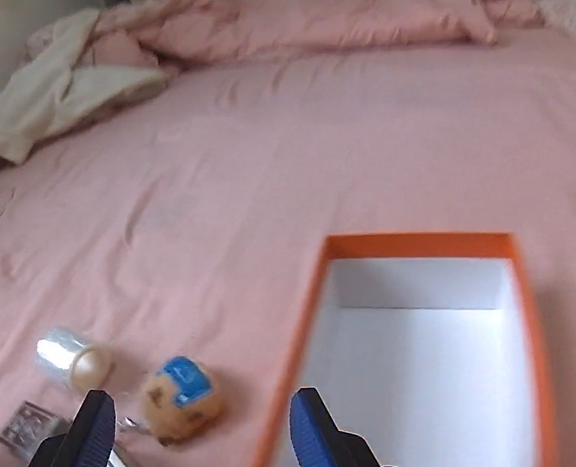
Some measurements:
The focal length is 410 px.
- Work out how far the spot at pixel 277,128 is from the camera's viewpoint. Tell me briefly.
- 23.9 inches.
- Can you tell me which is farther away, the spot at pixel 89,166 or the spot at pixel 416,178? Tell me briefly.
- The spot at pixel 89,166, by depth.
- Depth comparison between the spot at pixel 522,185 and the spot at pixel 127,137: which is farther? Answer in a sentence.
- The spot at pixel 127,137 is further.
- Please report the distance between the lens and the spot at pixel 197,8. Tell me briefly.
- Around 44.3 inches.
